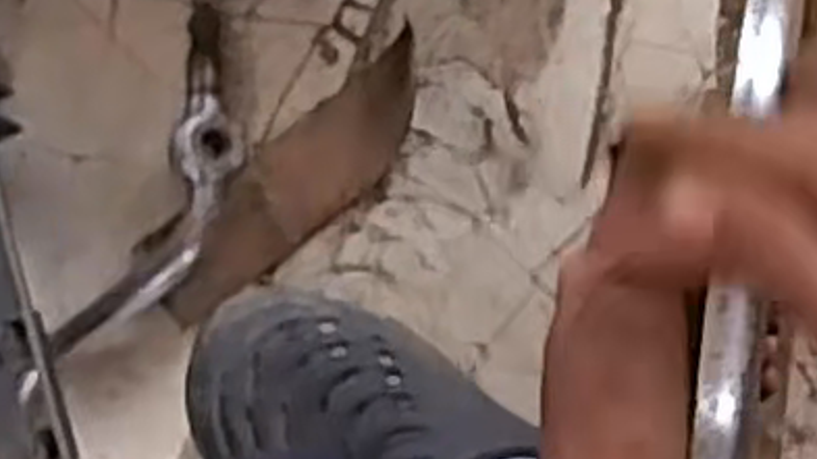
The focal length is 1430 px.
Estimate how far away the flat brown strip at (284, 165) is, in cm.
70.1
